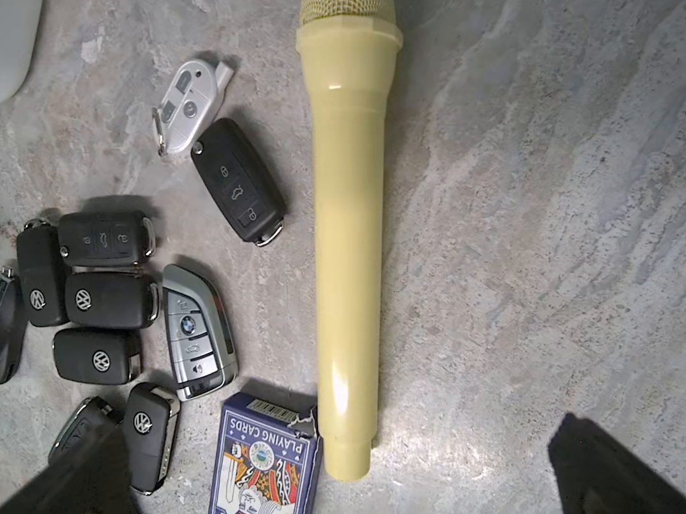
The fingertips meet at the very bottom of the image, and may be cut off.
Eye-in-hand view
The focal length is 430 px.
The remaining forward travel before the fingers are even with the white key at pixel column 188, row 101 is 20.6 centimetres.
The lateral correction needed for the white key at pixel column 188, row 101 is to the left.
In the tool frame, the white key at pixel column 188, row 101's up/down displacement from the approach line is 5.5 centimetres up.
